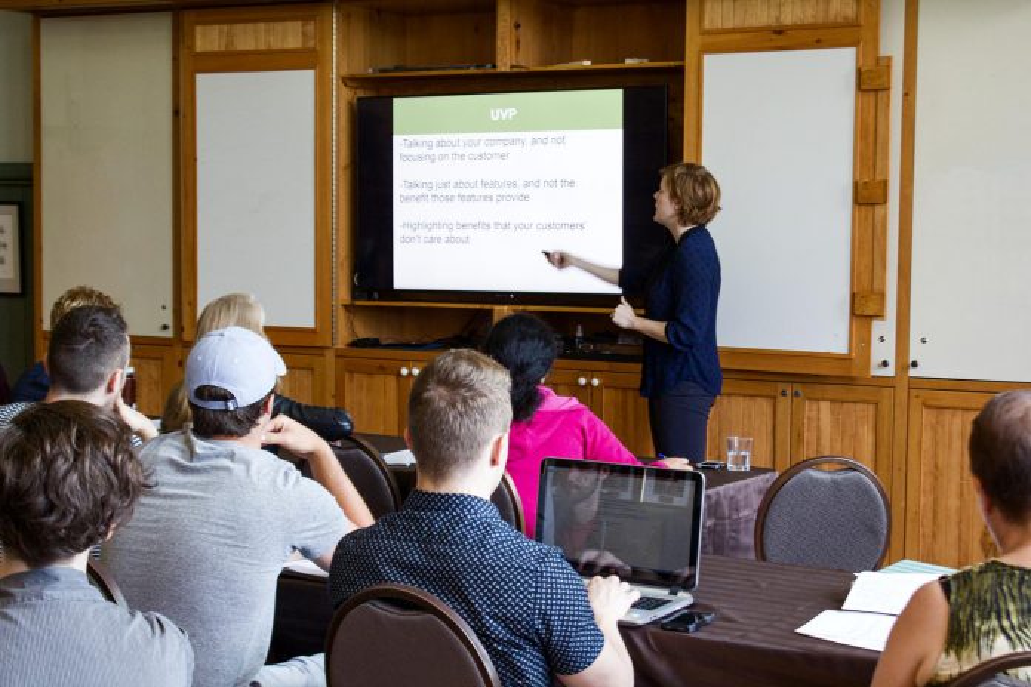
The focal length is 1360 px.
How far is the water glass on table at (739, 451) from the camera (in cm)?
389.6
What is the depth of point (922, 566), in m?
2.82
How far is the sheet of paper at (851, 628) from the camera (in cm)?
234.8
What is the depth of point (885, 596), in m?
2.55
